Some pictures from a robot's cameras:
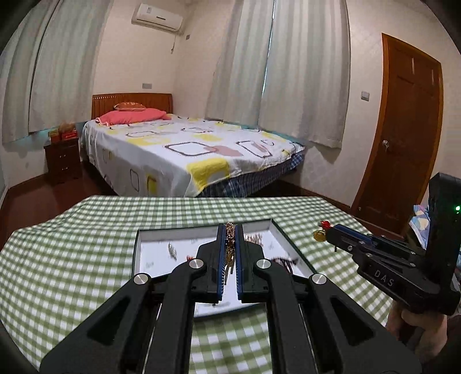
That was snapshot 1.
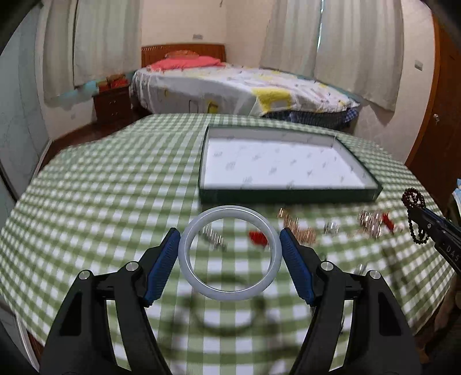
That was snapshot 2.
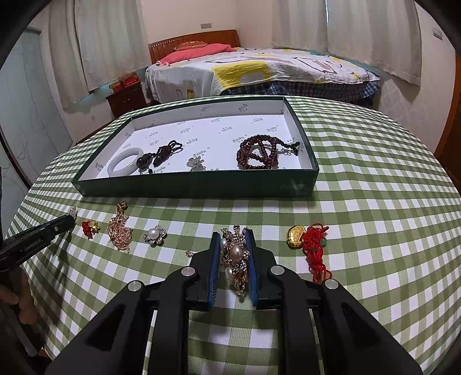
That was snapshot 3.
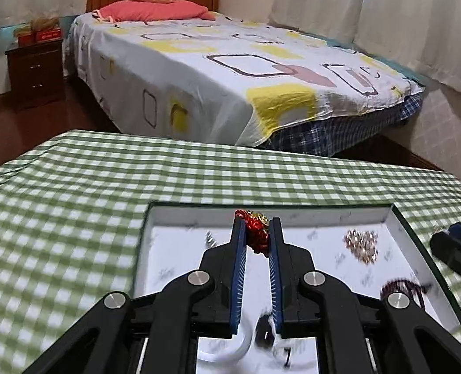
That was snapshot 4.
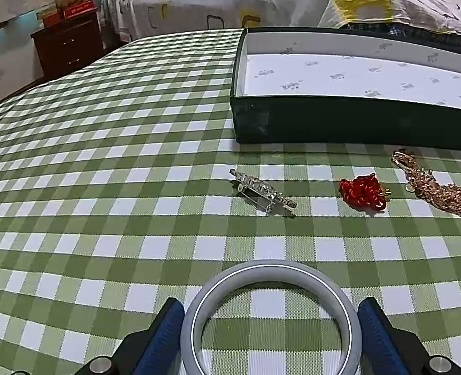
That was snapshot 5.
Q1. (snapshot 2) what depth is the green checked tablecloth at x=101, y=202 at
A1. 0.23 m.

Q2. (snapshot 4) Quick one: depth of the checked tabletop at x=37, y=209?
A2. 0.30 m.

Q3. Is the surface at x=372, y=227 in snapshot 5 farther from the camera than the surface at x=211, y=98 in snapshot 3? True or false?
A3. False.

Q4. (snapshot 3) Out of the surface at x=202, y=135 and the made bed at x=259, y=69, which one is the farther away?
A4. The made bed at x=259, y=69.

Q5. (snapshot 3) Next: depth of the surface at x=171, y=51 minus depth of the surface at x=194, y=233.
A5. 1.55 m.

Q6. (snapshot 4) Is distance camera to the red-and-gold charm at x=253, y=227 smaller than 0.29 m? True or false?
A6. True.

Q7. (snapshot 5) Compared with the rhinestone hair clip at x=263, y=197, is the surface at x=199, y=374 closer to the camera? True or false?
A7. True.

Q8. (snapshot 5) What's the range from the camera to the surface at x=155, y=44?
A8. 0.52 m.

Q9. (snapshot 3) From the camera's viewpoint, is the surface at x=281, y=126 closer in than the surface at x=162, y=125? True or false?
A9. True.

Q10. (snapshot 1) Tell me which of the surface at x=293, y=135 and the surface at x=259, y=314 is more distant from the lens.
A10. The surface at x=293, y=135.

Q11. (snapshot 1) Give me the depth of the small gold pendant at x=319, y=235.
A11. 0.19 m.

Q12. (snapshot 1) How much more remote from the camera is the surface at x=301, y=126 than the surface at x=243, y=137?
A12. 0.23 m.

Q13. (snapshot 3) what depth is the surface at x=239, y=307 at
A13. 0.11 m.

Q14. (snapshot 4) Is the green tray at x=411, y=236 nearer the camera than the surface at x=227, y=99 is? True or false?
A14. True.

